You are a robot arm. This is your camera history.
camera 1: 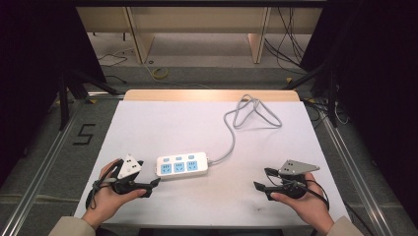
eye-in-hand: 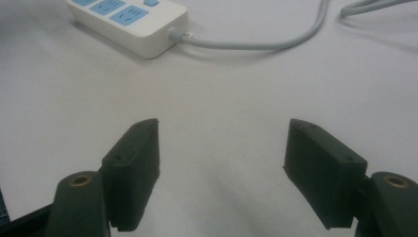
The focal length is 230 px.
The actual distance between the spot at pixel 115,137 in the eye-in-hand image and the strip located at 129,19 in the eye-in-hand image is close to 0.133 m.
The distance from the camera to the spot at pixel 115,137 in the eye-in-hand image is 0.187 m.
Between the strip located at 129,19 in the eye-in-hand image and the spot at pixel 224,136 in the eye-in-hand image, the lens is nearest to the spot at pixel 224,136 in the eye-in-hand image.
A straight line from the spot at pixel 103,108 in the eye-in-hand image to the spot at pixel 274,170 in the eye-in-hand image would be 0.155 m long.
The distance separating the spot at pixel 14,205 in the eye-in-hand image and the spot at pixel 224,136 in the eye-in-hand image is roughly 0.158 m.
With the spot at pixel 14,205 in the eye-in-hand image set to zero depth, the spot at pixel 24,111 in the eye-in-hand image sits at 0.052 m.
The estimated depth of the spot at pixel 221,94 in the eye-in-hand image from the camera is 0.208 m.
